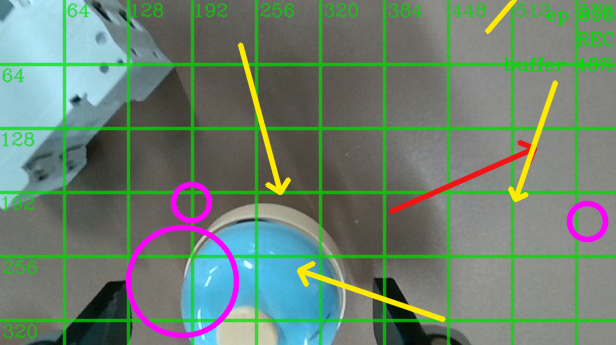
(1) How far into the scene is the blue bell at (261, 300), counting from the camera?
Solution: 13.1 centimeters
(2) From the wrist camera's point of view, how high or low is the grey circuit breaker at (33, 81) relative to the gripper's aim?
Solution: 8.1 centimeters up
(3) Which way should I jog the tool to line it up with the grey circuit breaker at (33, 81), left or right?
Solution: left
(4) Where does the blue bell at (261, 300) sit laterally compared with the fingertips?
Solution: 0.5 centimeters to the right
